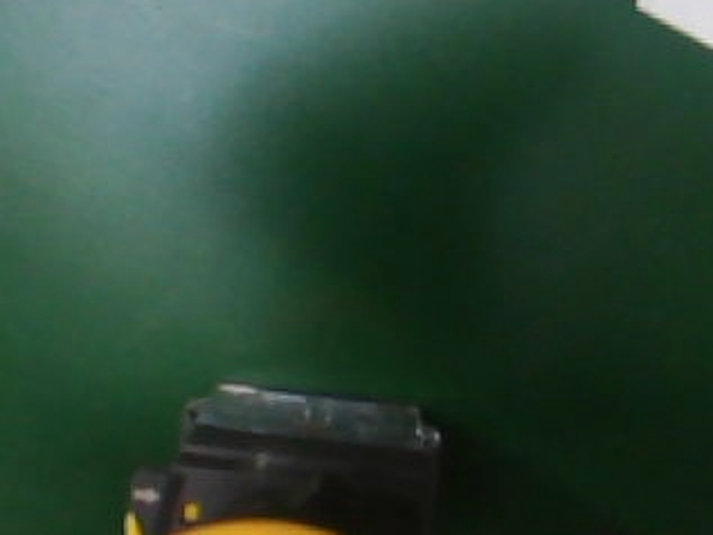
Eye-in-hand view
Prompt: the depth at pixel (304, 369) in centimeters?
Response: 17.0cm.

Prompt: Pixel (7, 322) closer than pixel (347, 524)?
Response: No.

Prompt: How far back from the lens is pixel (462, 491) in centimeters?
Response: 17.3cm.

